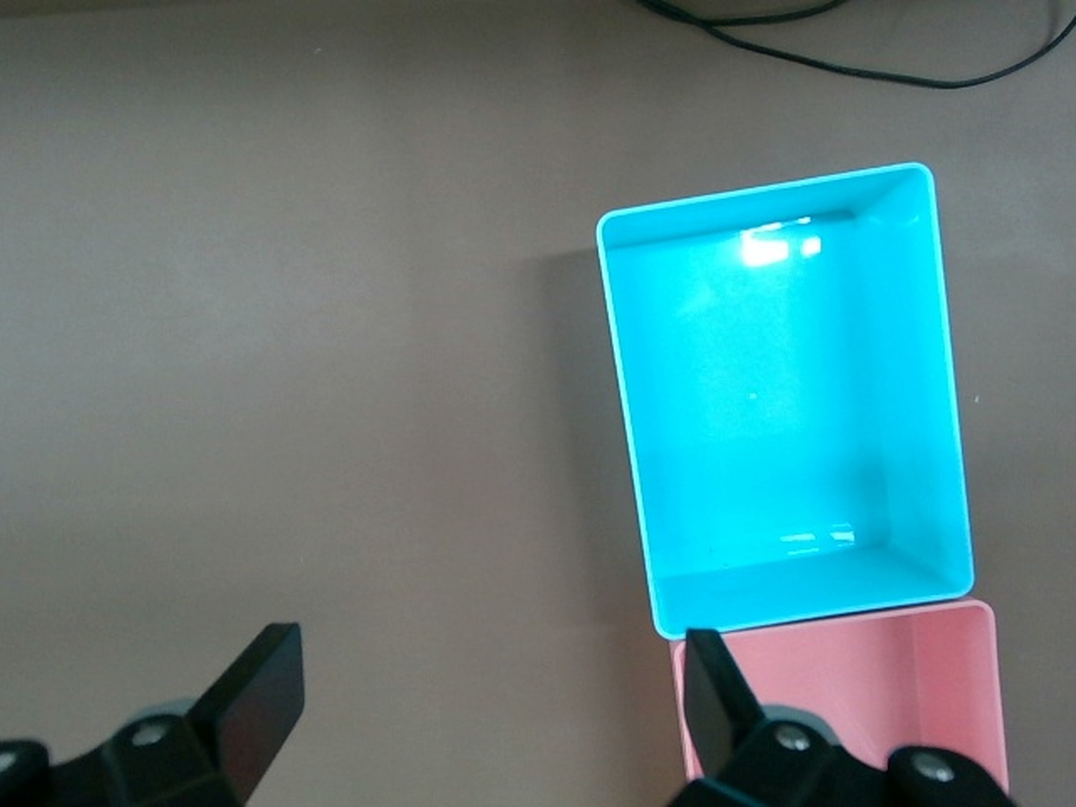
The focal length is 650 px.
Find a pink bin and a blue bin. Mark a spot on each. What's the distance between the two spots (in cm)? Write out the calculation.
Pink bin: pixel (905, 676), depth ≈ 57.8 cm
Blue bin: pixel (779, 320), depth ≈ 56.2 cm
Difference in the image plane ≈ 33.9 cm
Depth difference = 57.8 - 56.2 = 1.6 cm
Total distance = √(difference in the image plane² + depth difference²) = √(33.9² + 1.6²) = 33.9 cm
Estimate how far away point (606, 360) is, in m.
0.569
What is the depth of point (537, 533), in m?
0.583
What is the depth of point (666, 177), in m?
0.555
